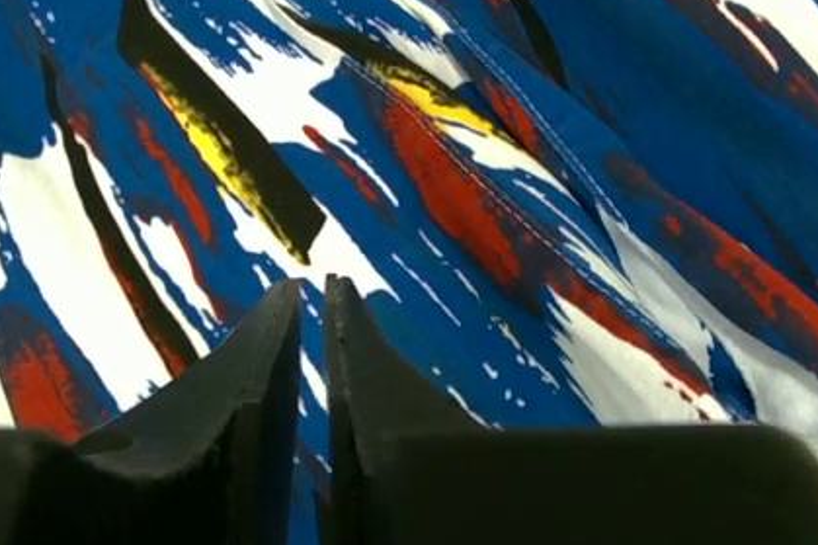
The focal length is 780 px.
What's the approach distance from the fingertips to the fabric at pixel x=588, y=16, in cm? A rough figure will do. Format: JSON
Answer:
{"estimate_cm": 13}
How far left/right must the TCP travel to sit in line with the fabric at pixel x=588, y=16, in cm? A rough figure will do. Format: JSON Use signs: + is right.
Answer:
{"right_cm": 9}
